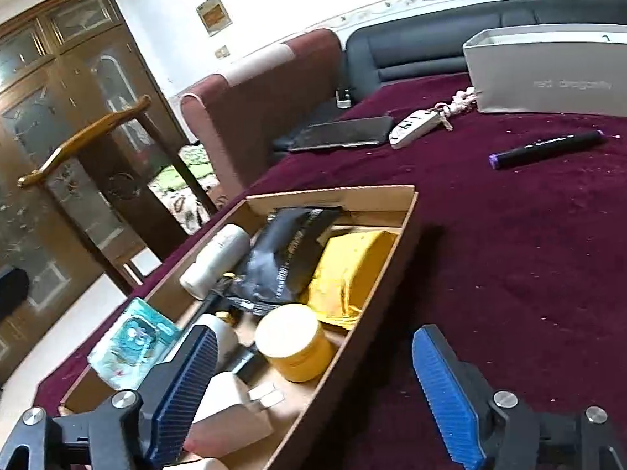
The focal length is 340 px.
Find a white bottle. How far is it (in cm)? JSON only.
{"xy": [230, 244], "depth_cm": 31.8}
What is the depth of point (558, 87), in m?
0.30
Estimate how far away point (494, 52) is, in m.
0.32
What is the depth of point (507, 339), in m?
0.17
